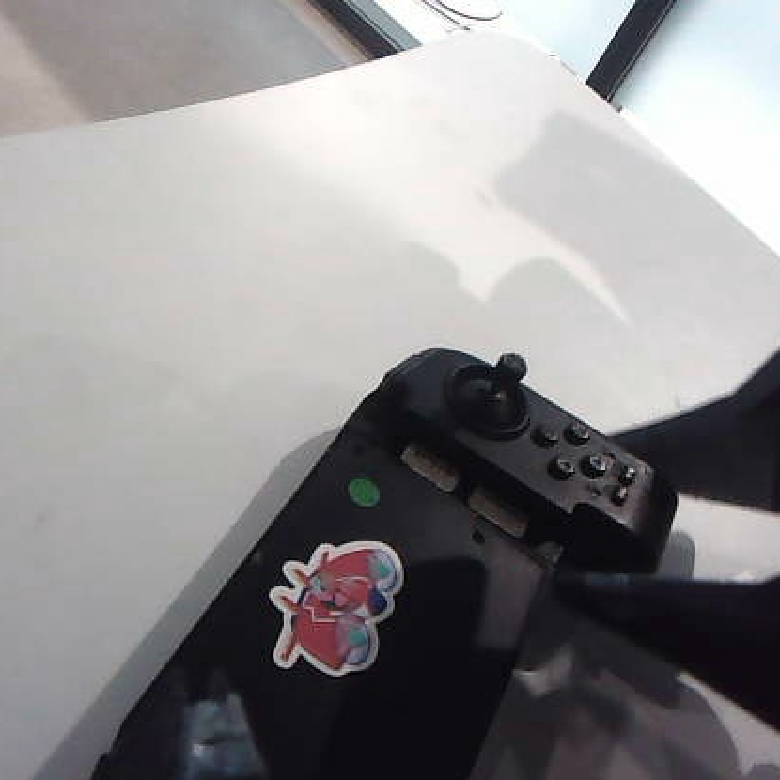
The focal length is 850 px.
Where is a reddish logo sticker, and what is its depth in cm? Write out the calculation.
Position in the image: (337, 600)
Endpoints: (336, 547), (336, 675)
Size in the image = 675 − 547 = 128 px
Actual size ≈ 3.7 cm
Depth = focal length × actual size ÷ size in the image = 850 × 3.7 ÷ 128 = 24.6 cm
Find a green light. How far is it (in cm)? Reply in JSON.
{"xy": [365, 493], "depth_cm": 27.3}
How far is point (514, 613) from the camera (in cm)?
26.2
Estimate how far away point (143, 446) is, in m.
0.295
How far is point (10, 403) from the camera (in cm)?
29.1
